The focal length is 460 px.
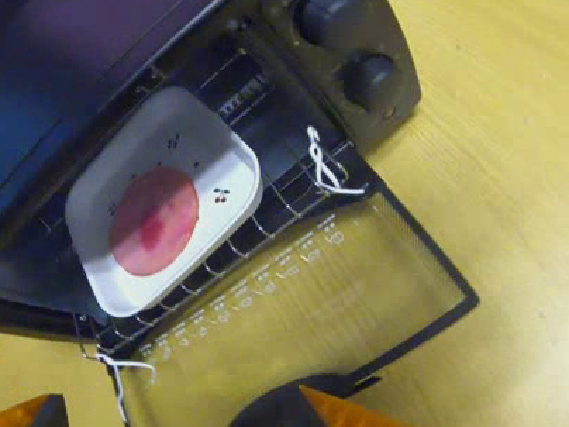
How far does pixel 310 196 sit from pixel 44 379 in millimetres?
353

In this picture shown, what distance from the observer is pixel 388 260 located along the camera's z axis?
30.6 centimetres

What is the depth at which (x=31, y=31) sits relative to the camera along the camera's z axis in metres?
0.250

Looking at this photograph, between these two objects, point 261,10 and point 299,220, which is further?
point 299,220

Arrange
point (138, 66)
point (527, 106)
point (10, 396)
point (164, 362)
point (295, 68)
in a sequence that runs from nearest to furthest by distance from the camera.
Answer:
point (138, 66) < point (295, 68) < point (527, 106) < point (164, 362) < point (10, 396)

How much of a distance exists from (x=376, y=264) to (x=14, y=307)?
0.253 meters

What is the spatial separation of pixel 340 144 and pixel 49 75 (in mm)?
183

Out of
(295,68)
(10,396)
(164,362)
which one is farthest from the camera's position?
(10,396)

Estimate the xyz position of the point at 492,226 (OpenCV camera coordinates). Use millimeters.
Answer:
(139, 9, 285)

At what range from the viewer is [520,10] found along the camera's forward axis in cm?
31.4

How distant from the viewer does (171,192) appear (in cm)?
30.7

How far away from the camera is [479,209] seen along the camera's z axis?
291mm

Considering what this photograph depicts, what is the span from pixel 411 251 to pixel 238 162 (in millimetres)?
132

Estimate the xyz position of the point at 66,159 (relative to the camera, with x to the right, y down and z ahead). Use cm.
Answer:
(-9.9, -2.9, 19.5)

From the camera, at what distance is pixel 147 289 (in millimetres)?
287

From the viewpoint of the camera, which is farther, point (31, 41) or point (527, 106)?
point (527, 106)

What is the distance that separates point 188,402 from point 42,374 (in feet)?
0.628

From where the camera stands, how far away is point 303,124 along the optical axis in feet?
0.923

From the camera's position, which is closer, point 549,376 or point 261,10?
point 261,10

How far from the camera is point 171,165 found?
12.48 inches

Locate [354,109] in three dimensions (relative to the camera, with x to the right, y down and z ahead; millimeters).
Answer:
(45, -72, 275)

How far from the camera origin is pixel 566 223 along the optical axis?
0.260 m

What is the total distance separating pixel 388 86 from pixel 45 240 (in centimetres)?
30.1
